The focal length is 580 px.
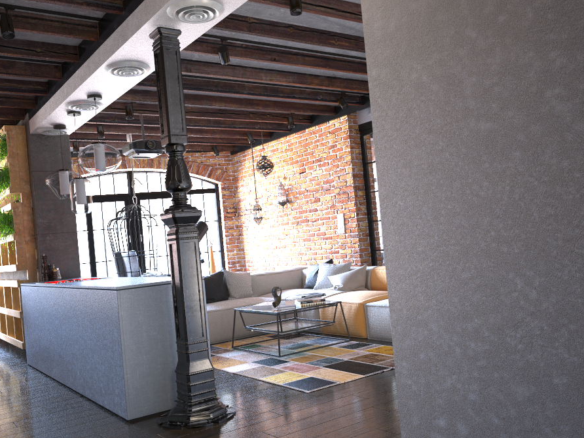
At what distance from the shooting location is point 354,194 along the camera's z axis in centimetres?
742

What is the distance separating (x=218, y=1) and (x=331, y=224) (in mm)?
4790

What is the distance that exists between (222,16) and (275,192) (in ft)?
17.6

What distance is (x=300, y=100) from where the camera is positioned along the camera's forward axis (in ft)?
21.7

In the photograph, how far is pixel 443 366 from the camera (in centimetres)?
180

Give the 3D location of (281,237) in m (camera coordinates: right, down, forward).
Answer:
(-0.16, 0.28, 8.79)

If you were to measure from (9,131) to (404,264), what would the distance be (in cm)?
555

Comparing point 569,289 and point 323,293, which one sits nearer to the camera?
point 569,289

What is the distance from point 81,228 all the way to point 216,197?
37.8 metres

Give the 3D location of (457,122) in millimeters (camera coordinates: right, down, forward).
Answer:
(488, -285, 1721)

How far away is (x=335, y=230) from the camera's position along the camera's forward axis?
7.76 meters

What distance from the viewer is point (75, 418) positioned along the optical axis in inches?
147

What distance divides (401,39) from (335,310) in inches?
156

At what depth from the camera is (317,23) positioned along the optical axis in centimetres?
464

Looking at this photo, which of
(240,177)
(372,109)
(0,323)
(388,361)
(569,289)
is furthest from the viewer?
(240,177)

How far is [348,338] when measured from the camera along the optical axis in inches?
229

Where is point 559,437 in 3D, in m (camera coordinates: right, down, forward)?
(0.70, 0.57, 1.51)

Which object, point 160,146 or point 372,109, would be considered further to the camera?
point 160,146

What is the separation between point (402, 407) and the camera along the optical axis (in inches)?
76.9

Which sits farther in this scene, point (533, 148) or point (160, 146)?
point (160, 146)

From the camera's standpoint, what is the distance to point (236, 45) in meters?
4.90

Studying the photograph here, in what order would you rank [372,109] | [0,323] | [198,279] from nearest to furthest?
[372,109]
[198,279]
[0,323]

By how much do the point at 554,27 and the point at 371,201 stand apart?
6.01 m
